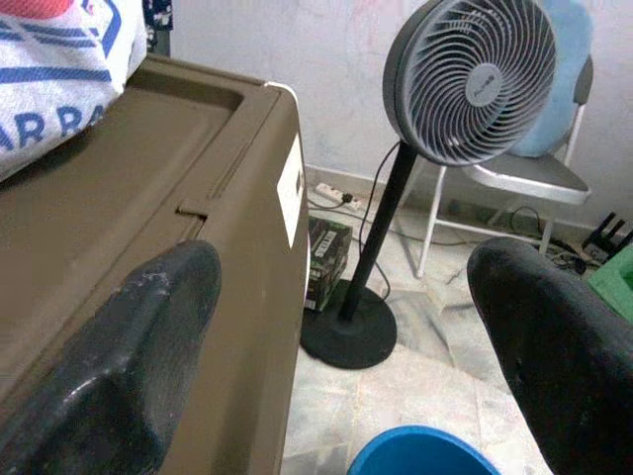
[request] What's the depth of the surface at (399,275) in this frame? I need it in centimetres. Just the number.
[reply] 124.4
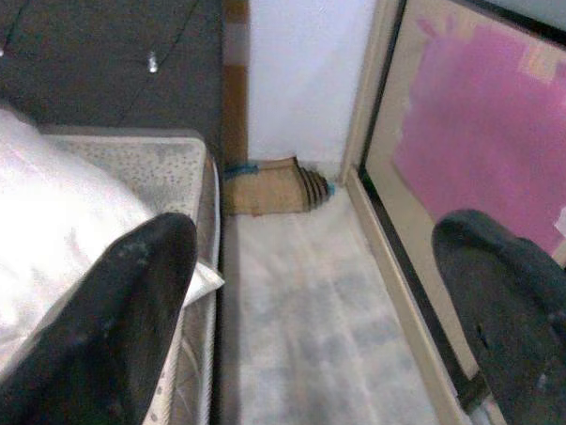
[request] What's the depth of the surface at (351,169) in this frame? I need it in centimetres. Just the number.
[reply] 135.9
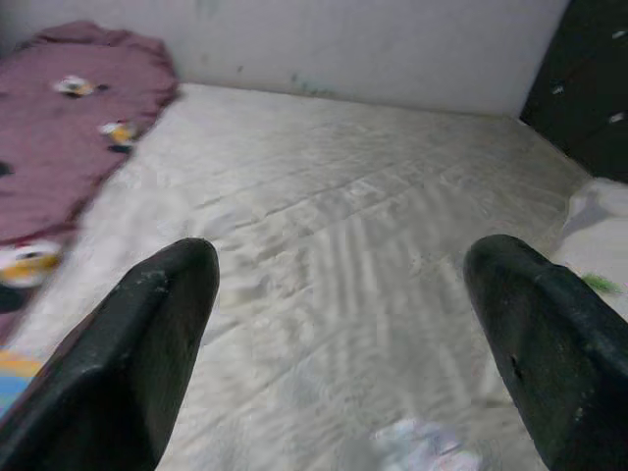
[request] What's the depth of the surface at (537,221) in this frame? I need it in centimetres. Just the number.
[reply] 87.3
